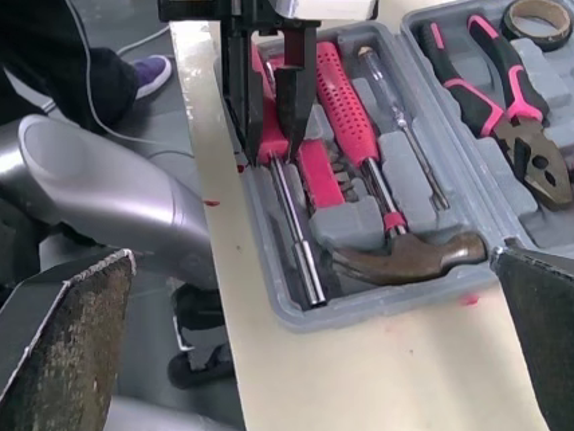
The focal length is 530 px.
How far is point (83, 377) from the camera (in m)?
0.074
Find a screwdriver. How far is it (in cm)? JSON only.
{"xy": [368, 55], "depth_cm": 33.6}
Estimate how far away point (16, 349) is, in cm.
6.1
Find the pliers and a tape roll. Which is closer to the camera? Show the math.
Pliers: pixel (538, 165), depth ≈ 28.5 cm
Tape roll: pixel (533, 8), depth ≈ 34.8 cm
Compare the depths: 28.5 < 34.8
Closer to the camera: pliers
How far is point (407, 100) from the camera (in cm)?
31.3
